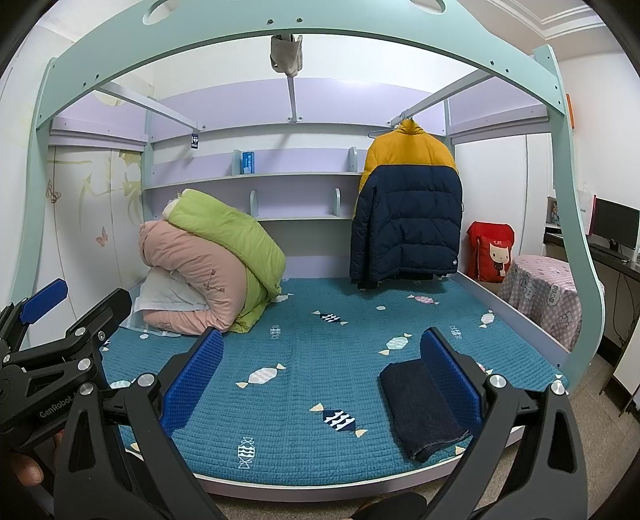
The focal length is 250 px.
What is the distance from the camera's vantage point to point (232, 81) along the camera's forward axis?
1140 millimetres

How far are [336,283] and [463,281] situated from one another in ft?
2.50

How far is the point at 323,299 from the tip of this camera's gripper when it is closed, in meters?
1.13

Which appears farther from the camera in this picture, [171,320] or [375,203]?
[375,203]

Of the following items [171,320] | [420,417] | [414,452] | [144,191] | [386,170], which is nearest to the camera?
[414,452]

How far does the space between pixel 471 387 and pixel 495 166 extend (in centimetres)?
197.1

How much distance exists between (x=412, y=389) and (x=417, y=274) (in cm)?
78.6

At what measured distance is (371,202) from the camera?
1.07 meters

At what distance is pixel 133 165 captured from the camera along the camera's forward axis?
109.3 centimetres

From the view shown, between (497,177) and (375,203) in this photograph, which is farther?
(497,177)

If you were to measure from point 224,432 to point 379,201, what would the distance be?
1.05 metres

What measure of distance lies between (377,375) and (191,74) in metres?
1.91

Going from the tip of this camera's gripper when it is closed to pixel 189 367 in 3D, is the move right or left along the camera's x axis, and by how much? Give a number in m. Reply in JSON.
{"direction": "left", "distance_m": 0.055}

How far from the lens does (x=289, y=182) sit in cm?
133.2

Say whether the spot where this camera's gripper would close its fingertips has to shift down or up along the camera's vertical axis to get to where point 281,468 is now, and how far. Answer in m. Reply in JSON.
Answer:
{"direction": "down", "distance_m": 0.414}

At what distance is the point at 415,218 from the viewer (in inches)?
43.69

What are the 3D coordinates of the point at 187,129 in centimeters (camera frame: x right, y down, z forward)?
(-79.9, -80.3, 119.6)

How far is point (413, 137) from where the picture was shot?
1.05 meters

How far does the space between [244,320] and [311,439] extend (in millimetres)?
601

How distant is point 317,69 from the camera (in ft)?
3.82

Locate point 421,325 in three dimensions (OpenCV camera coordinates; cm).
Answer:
(43.7, 27.1, 94.8)

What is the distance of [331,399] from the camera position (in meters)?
0.60

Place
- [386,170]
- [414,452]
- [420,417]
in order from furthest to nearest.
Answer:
[386,170], [420,417], [414,452]

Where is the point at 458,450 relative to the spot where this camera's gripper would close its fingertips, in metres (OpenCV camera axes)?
(0.325, 0.403, 0.240)

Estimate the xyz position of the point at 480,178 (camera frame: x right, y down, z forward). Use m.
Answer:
(1.163, -0.590, 1.402)

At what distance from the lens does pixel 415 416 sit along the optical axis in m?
0.49
